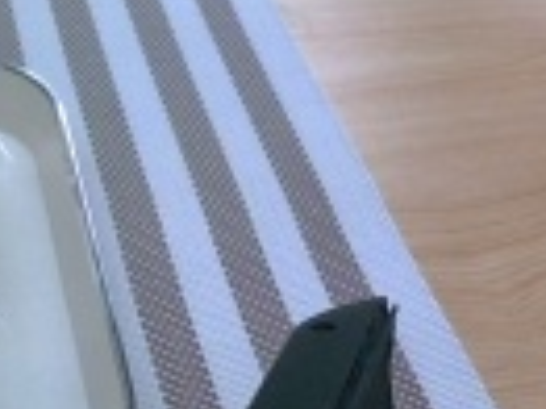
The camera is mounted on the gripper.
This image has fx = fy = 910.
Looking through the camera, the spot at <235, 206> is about 25.6 cm away.
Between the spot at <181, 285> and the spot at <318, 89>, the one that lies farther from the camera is the spot at <318, 89>.
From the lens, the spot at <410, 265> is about 24.1 cm away.
